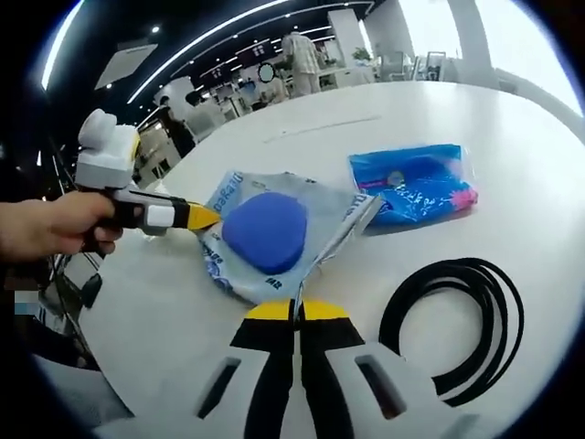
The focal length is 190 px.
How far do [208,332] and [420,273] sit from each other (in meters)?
0.18

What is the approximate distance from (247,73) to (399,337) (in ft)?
11.67

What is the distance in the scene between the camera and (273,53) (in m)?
2.21

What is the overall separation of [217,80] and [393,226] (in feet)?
12.44

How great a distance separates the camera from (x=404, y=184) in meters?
0.17

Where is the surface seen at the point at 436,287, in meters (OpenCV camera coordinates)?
(0.100, 0.051, 0.103)

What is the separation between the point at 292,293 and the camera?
0.414 ft

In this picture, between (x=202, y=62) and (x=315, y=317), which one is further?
(x=202, y=62)

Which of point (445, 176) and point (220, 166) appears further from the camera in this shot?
point (220, 166)

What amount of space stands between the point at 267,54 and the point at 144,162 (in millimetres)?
4107

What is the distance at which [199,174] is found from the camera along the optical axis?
1.470ft

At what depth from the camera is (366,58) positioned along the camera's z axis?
2.29 meters

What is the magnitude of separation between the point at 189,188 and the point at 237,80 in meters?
3.33

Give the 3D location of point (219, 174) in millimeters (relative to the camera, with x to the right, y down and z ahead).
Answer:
(-163, -91, 389)

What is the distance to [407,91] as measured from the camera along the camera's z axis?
0.52 m

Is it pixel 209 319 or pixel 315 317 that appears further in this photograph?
pixel 209 319

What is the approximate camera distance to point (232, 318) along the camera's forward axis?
0.14m

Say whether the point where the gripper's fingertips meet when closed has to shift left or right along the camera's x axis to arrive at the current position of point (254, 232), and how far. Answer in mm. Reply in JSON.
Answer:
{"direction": "left", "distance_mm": 48}

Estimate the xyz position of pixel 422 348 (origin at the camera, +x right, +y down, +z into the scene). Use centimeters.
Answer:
(8.1, 8.4, 8.0)

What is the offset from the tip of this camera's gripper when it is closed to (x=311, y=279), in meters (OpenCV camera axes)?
(0.002, -0.004, 0.022)

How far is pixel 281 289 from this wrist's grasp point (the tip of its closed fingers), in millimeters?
21

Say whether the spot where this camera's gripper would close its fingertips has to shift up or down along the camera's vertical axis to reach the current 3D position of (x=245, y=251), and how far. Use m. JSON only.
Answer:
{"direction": "up", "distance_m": 0.023}

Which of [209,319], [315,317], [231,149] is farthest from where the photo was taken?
[231,149]

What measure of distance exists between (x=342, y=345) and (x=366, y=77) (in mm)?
3248

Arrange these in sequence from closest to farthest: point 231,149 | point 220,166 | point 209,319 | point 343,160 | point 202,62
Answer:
point 209,319 → point 343,160 → point 220,166 → point 231,149 → point 202,62

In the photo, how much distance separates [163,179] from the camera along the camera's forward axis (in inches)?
23.30

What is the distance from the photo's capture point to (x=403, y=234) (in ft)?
0.49
